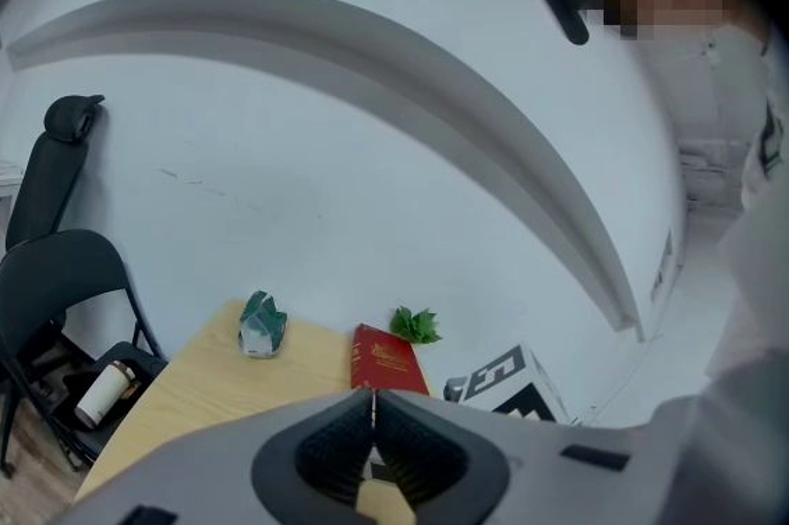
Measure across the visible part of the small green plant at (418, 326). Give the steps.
Actual size ≈ 15.1 cm
Edges: (390, 323), (435, 328)
Size in pixels = sqrt((435 - 390)^2 + (328 - 323)^2) = 45 px
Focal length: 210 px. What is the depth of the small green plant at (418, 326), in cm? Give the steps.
Depth = focal length * actual size / size in pixels = 210 * 15.1 / 45 = 70.5 cm
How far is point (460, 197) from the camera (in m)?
0.569
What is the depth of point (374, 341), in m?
0.574
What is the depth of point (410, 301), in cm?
65.0
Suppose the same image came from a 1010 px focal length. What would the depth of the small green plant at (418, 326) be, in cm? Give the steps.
Depth = focal length * actual size / size in pixels = 1010 * 15.1 / 45 = 338.9 cm
